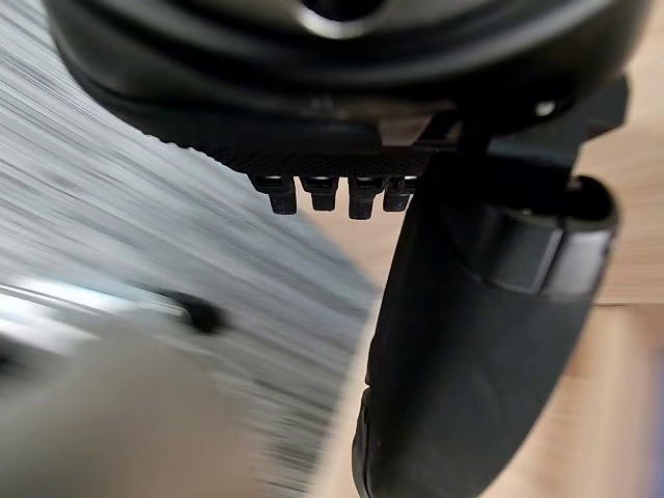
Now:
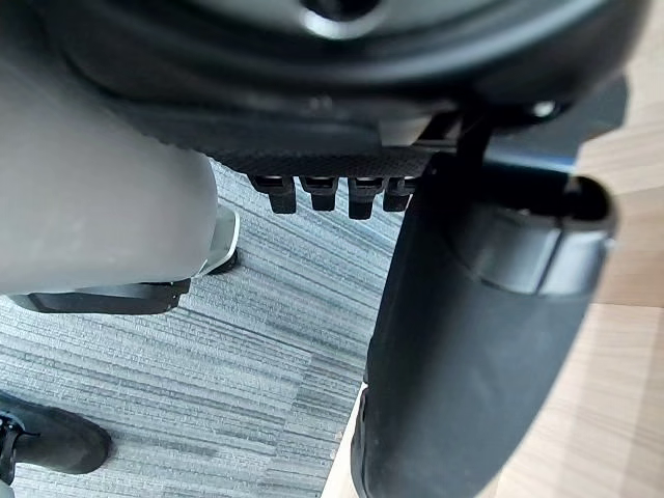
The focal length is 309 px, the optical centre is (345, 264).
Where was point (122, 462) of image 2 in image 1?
out of view
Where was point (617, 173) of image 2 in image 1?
hidden
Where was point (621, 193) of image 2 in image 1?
hidden
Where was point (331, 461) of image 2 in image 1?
out of view
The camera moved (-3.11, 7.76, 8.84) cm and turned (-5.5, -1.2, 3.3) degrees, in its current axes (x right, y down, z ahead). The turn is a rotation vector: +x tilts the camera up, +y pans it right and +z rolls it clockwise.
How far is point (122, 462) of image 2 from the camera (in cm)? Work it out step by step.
In image 1: out of view, so can't triangulate
Depth by eye ≈ 43.2 cm
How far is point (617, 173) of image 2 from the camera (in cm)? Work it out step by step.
In image 1: hidden, so can't triangulate
Depth by eye ≈ 31.5 cm
